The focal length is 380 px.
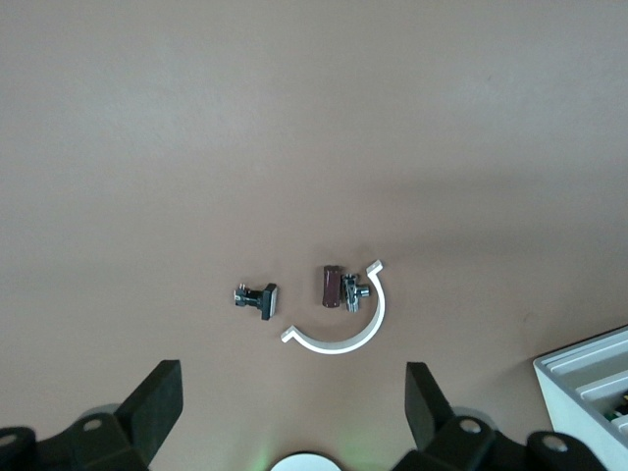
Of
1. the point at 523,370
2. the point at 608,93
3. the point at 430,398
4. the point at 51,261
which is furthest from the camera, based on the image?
the point at 523,370

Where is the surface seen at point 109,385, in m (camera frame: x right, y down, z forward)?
(-0.355, 0.249, 0.645)

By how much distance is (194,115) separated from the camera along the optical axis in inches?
21.13

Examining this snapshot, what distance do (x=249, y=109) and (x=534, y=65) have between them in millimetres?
404

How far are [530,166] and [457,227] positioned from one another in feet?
0.452

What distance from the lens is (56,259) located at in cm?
58.7

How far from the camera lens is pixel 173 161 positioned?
553 mm

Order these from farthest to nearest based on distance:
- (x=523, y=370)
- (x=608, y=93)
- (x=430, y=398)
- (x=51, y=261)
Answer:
(x=523, y=370)
(x=51, y=261)
(x=608, y=93)
(x=430, y=398)

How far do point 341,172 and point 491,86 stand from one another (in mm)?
242

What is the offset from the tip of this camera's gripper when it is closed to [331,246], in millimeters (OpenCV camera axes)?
(32, -51, 426)

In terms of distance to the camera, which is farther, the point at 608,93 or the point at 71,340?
the point at 71,340

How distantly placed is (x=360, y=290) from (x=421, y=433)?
0.465 m

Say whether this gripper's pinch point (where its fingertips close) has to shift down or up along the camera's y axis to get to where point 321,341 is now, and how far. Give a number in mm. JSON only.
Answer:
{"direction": "down", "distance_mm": 107}

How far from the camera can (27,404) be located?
651mm

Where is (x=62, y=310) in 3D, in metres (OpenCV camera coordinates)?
(-0.411, 0.114, 0.609)

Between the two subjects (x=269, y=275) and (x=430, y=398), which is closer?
(x=430, y=398)

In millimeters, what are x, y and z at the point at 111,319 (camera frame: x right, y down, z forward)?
(-335, 130, 614)

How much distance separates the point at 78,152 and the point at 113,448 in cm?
56.5

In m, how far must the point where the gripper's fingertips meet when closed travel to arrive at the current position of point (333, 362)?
0.500

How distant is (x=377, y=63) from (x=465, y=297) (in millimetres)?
385

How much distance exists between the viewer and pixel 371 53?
1.708 feet

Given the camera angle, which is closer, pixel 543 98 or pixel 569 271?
pixel 543 98

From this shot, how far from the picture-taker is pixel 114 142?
54.4cm

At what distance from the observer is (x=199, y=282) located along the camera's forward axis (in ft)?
1.972

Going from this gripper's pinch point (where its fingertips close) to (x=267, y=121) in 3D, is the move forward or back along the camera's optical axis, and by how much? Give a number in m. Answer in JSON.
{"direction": "forward", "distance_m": 0.376}

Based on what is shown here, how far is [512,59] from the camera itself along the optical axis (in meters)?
0.526

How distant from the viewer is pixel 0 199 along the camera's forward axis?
22.10 inches
